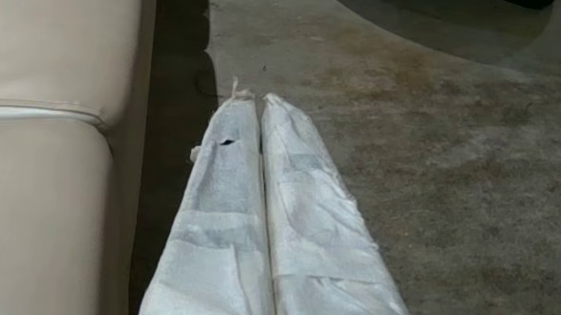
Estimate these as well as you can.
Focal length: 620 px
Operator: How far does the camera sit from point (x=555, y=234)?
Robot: 104.7 centimeters
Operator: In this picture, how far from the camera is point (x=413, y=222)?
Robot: 103.6 centimeters
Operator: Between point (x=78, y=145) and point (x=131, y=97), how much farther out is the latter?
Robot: 8.9 centimeters
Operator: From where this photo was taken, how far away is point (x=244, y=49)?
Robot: 136.6 centimeters
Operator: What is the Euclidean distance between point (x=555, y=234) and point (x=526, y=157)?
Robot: 18.1 centimeters
